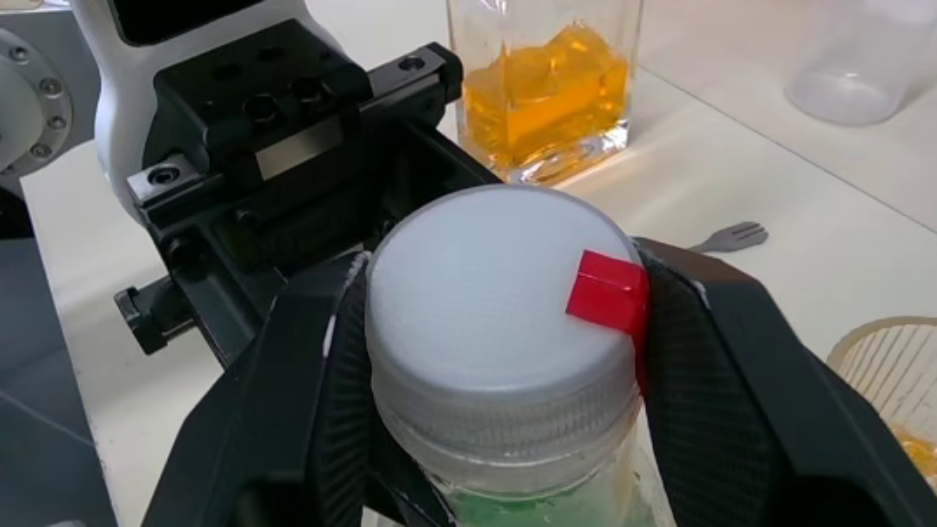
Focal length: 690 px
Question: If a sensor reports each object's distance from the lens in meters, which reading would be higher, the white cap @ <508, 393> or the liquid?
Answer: the liquid

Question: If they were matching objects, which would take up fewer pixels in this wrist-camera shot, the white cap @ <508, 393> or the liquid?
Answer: the liquid

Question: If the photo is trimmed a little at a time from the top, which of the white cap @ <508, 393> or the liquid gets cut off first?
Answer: the liquid

